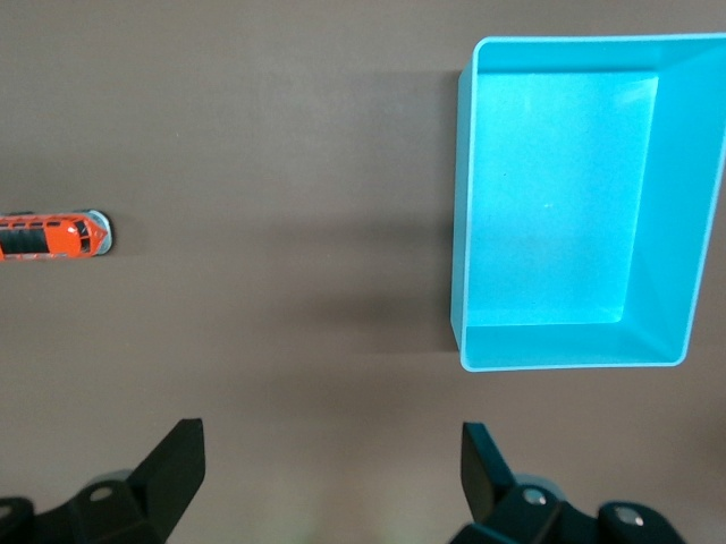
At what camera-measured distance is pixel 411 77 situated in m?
0.476

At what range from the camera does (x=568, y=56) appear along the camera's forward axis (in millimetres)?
420

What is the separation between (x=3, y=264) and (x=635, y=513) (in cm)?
65.7

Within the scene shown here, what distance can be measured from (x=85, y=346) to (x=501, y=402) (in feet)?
1.784

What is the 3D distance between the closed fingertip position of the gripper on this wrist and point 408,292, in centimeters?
38.4

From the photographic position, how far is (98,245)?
484 mm

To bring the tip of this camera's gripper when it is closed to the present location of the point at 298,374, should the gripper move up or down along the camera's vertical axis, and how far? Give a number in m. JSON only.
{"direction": "down", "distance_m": 0.071}

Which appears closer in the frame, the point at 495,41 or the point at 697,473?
the point at 495,41

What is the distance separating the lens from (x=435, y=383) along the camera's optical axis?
22.58 inches

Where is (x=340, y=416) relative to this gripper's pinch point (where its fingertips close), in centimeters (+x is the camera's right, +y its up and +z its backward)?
(-2.2, -13.1, -42.1)

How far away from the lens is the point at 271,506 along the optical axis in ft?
2.039

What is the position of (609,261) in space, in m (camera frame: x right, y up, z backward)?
(0.297, 0.015, -0.532)

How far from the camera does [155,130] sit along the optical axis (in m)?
0.486

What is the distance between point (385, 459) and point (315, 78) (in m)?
0.493

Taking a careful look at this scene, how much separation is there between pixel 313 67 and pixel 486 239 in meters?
0.276

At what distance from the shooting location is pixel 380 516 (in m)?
0.629

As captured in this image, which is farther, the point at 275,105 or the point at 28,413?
the point at 28,413

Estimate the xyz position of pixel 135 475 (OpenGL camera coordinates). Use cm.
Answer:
(-6.1, -5.4, -11.6)

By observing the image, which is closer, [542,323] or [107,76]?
[107,76]

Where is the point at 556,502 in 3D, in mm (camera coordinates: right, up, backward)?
(45, -54, -103)

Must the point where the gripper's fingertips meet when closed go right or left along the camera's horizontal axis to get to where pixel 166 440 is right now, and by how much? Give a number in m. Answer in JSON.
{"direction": "left", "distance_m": 0.050}

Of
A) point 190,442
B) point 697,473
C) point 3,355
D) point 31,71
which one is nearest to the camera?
point 190,442

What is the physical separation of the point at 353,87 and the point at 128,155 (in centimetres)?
26.4

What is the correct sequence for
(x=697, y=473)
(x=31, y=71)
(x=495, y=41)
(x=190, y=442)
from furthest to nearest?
(x=697, y=473), (x=31, y=71), (x=495, y=41), (x=190, y=442)

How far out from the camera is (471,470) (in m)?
0.133

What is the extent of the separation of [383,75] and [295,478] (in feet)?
1.750

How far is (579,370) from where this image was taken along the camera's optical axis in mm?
571
